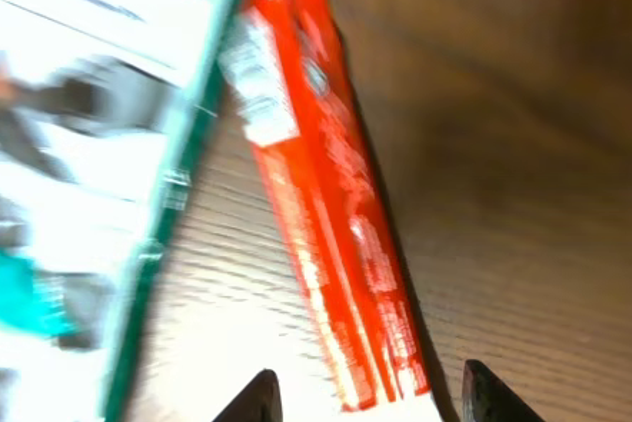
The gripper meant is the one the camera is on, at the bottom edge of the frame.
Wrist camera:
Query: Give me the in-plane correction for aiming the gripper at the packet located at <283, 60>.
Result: Left 0.8 inches, up 2.5 inches.
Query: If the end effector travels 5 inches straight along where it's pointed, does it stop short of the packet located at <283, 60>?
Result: No.
